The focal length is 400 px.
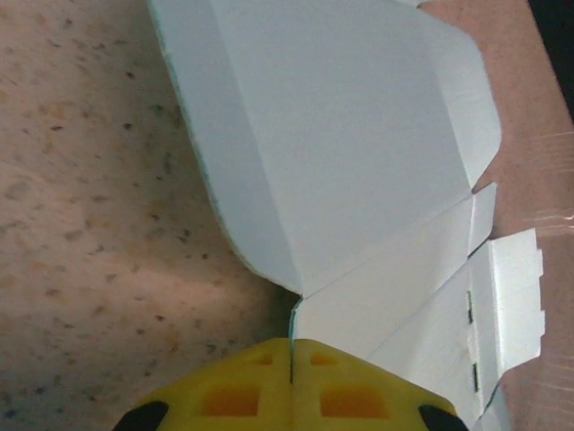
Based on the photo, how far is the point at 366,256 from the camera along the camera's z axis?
5.97 inches

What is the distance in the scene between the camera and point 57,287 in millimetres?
83

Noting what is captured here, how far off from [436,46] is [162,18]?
0.540ft

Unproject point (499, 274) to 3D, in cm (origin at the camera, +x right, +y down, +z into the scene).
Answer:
(14.4, 4.0, 26.9)

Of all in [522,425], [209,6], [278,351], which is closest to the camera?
[278,351]

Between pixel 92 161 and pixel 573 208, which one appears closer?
pixel 92 161

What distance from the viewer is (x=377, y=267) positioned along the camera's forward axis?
157 mm

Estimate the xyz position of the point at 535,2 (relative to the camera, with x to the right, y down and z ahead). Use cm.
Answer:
(24.6, -21.1, 39.0)

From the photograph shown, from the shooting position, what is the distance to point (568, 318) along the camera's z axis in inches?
17.88

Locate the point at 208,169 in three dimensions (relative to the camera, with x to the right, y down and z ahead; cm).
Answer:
(-2.0, -1.2, 10.2)

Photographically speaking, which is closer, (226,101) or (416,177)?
(226,101)

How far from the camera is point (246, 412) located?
0.234 ft

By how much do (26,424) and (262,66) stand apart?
10.6 centimetres

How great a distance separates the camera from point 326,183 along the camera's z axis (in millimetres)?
137

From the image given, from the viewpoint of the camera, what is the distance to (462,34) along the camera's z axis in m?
0.236

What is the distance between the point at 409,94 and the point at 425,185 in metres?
0.044

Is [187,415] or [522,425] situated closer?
[187,415]

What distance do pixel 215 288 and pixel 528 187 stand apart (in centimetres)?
34.3

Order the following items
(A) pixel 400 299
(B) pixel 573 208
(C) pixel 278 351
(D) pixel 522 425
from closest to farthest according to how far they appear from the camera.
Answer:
(C) pixel 278 351
(A) pixel 400 299
(D) pixel 522 425
(B) pixel 573 208

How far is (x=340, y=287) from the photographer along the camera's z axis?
0.139 m

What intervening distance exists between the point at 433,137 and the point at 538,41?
320 mm

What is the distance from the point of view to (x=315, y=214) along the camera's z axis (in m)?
0.132

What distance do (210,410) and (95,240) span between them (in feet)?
0.150
